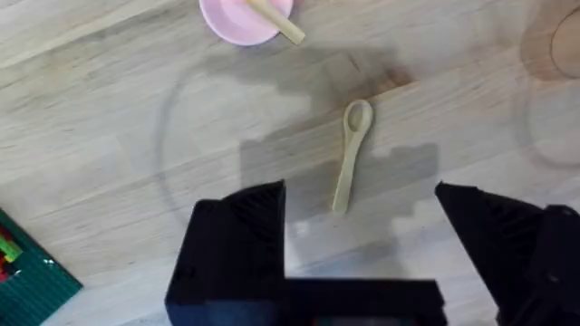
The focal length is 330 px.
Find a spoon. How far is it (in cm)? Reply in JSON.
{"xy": [357, 119], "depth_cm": 30.1}
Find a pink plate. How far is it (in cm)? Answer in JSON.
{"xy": [234, 22], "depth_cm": 28.6}
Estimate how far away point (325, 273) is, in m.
0.336
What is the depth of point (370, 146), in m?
0.310
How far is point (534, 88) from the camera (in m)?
0.297
